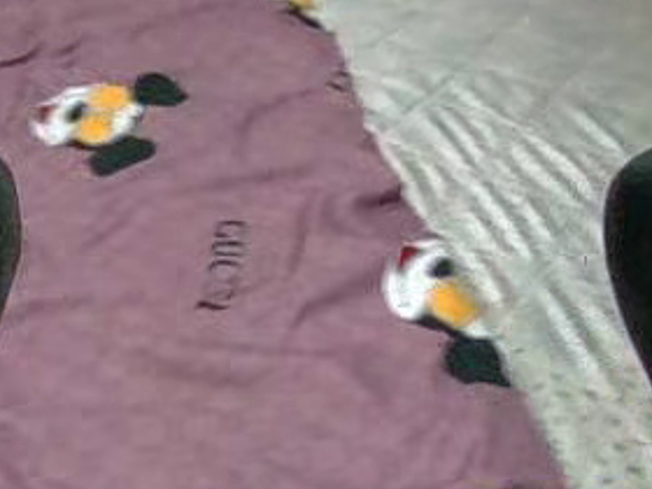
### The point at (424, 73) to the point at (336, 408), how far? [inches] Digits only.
18.3

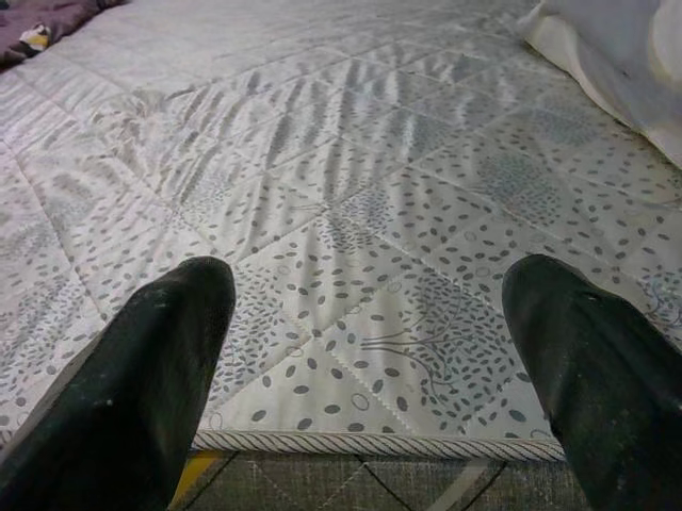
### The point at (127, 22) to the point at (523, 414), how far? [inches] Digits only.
46.7

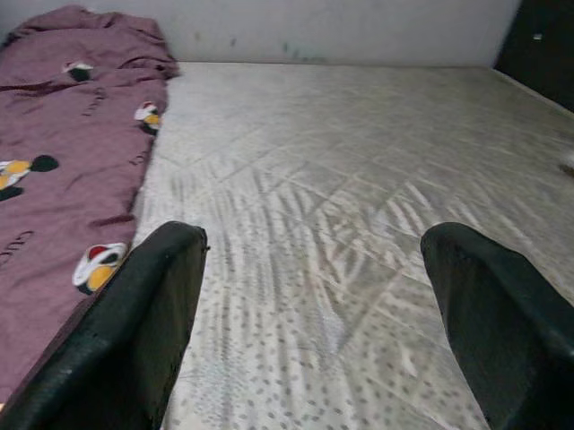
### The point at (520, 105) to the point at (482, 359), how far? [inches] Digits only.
53.4

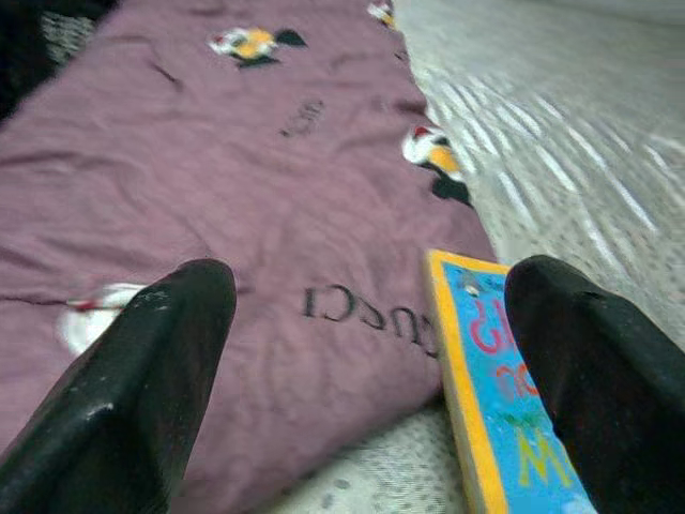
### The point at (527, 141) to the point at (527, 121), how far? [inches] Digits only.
2.6

